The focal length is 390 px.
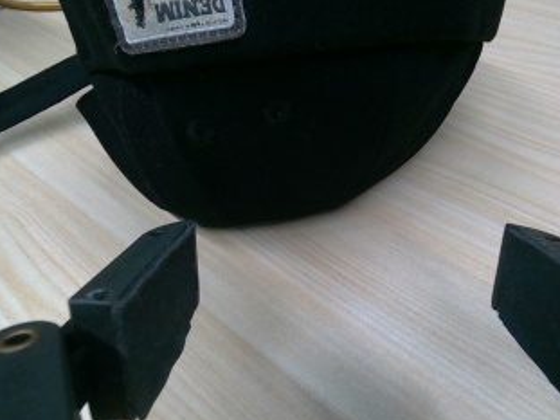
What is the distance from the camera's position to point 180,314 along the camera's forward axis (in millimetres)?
86

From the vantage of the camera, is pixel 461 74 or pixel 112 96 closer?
pixel 112 96

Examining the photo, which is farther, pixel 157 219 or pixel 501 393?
pixel 157 219

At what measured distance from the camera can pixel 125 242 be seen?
0.170 metres

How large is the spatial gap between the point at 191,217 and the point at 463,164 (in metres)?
0.129

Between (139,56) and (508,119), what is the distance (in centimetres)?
18.7

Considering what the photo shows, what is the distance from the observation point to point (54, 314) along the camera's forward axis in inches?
5.95

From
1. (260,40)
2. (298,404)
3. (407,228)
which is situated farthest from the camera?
(407,228)

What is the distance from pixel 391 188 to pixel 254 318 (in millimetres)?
85

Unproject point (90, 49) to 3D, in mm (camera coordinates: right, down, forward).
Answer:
(-54, -46, 117)

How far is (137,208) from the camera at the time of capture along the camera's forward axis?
182 mm

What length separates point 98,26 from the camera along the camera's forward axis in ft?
0.345

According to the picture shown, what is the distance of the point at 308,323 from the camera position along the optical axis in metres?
0.141

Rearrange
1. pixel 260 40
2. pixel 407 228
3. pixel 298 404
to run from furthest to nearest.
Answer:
pixel 407 228
pixel 298 404
pixel 260 40

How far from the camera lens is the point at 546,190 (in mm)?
170

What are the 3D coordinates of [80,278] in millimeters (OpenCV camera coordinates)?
(-79, 27, 161)

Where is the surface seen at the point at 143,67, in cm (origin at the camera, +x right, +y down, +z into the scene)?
(-3.6, -3.8, 10.7)

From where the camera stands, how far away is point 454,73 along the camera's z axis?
136mm

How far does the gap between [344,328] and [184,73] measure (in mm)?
99

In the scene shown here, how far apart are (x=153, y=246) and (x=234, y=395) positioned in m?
0.070

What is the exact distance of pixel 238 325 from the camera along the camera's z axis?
14.3 centimetres

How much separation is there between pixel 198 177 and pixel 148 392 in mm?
76

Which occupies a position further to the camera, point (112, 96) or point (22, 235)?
point (22, 235)
